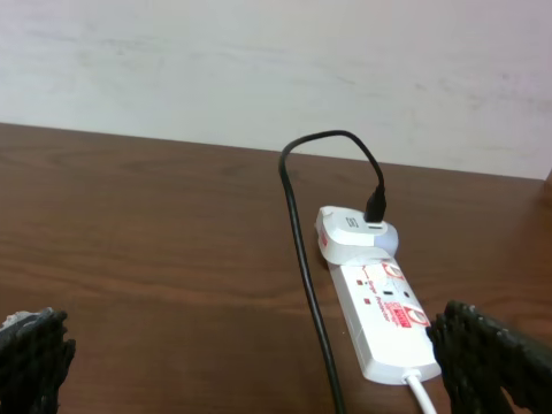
quick q: the socket near (383, 304) under 20 centimetres from the cam? Nope
Need to know the nearer one: point (62, 363) or point (495, 108). Point (62, 363)
What's the difference between how far point (294, 372) is and how far point (453, 344) is from the camera? I need it in centimetres. 18.2 centimetres
I want the depth gap: how far behind point (191, 24) is point (392, 96)? I need it in centimetres. 8.7 centimetres
More than 10 centimetres between the camera and point (167, 330)? Yep
